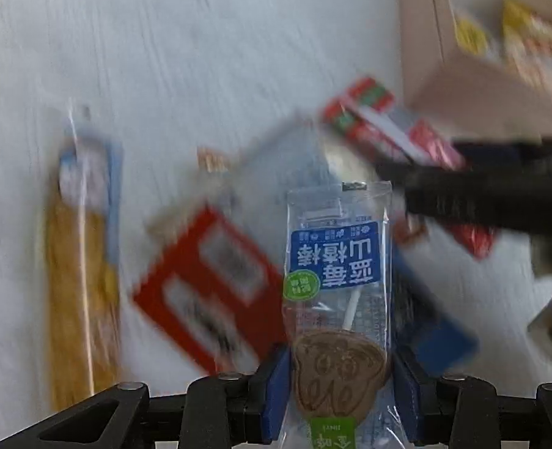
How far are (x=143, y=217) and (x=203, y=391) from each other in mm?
149

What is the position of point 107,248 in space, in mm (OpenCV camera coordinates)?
(-74, 10, 191)

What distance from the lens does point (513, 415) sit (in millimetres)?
80

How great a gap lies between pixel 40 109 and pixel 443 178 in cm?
22.1

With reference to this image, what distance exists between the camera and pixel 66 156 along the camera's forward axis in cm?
19.3

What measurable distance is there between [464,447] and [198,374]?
0.154 metres

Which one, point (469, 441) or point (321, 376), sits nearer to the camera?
point (469, 441)

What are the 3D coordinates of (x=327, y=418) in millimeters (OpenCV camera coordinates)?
(14, 57, 125)

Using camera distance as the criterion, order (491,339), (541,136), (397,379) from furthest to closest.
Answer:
(541,136), (491,339), (397,379)

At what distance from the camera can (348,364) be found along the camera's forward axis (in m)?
0.127

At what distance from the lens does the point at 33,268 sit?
0.200 metres

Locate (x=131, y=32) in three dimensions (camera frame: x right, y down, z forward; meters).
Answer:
(-0.100, -0.129, 0.279)

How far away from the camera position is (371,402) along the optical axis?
0.124 m

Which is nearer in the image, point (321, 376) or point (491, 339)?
point (321, 376)

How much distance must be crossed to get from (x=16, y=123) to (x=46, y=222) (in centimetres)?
8.3

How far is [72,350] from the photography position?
0.544 ft

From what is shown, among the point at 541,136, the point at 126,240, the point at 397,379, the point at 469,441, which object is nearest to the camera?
the point at 469,441

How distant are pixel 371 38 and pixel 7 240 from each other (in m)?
0.297

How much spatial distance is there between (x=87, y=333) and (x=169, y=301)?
43 millimetres

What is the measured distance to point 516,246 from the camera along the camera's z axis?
0.950ft

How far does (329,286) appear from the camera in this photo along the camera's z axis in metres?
0.136

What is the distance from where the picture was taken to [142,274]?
0.700 feet
